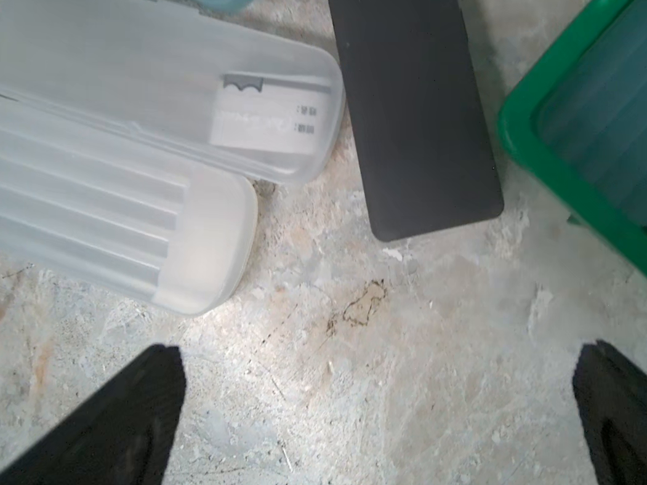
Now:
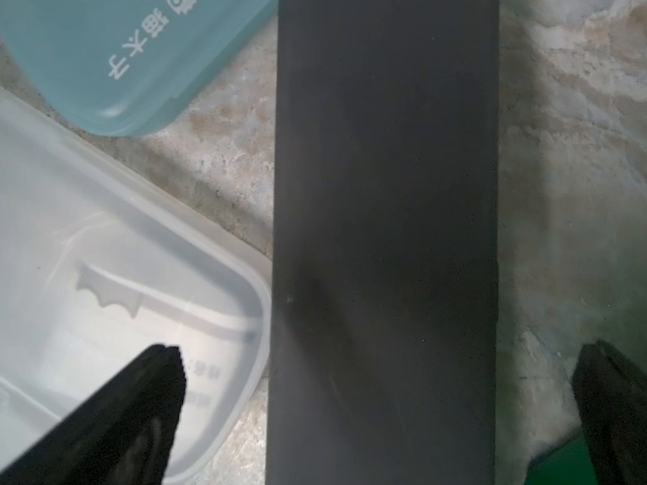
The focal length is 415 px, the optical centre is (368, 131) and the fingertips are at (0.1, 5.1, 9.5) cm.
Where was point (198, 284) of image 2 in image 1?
[292, 65]
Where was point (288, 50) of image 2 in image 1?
out of view
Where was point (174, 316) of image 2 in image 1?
[283, 84]
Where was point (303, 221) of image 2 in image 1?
[348, 3]
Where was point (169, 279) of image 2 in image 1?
[276, 66]
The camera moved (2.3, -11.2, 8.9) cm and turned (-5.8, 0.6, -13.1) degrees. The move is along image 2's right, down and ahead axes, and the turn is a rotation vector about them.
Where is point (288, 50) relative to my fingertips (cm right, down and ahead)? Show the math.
Same point in image 1: out of view, so can't triangulate
Depth ≈ 12.3 cm
Right of the camera ≈ -2.4 cm
Down from the camera ≈ -2.2 cm
Offset = (right, down, depth) - fingertips = (-2.4, -2.2, 12.3) - (0.1, 5.1, 9.5) = (-2.5, -7.3, 2.8) cm
Between the fingers? no
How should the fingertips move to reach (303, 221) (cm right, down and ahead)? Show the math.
Same point in image 1: (348, 3)
Lens distortion: small, but non-square pixels can throw off triangulation
Depth ≈ 12.2 cm
Right of the camera = (x - centre x) · depth / focal length = (303 - 368) · 12.2 / 415 = -1.9 cm
Down from the camera = (y - centre y) · depth / focal length = (221 - 131) · 12.2 / 415 = 2.6 cm
Offset = (right, down, depth) - fingertips = (-1.9, 2.6, 12.2) - (0.1, 5.1, 9.5) = (-2.0, -2.5, 2.7) cm
Between the fingers? no
